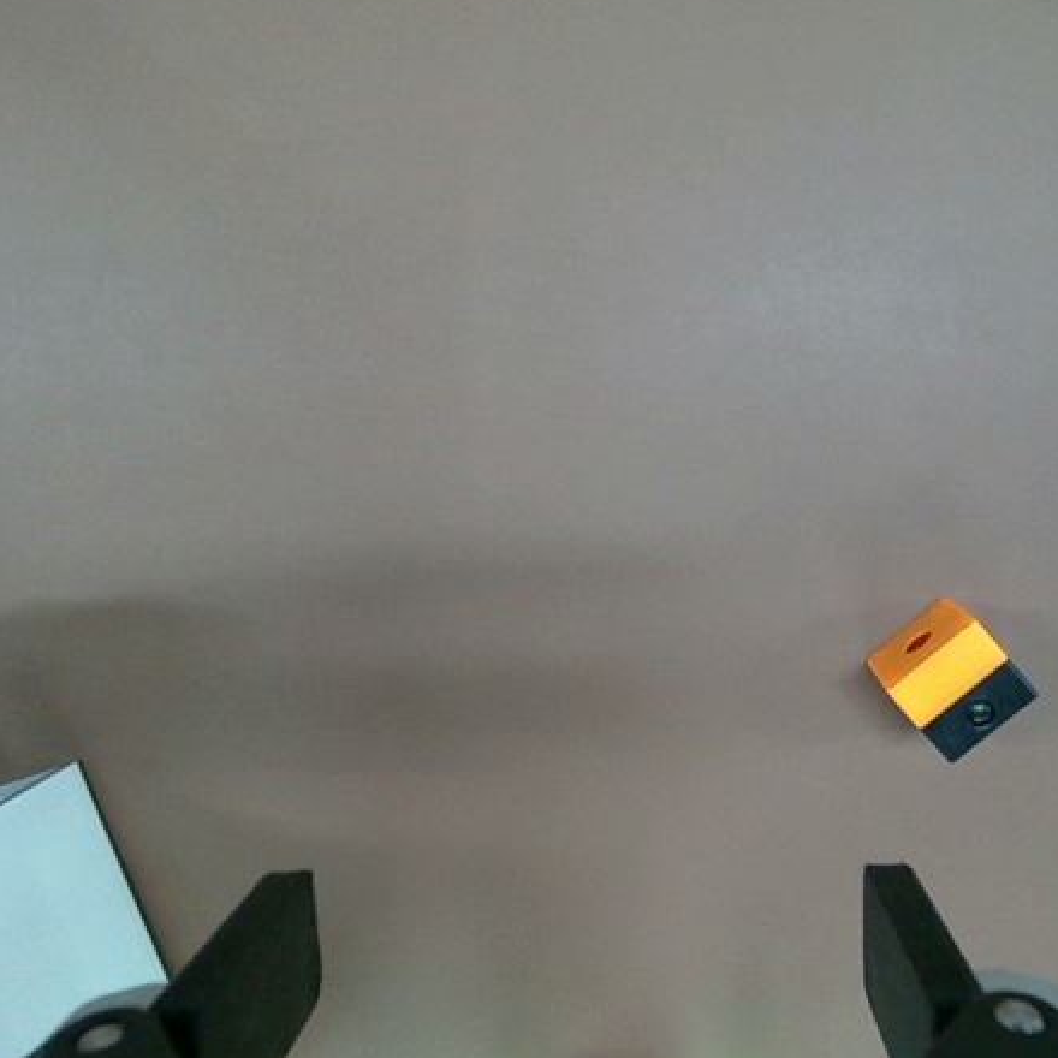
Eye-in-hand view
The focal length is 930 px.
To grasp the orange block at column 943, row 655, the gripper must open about 7.0 centimeters.
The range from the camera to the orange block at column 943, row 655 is 58.1 centimeters.
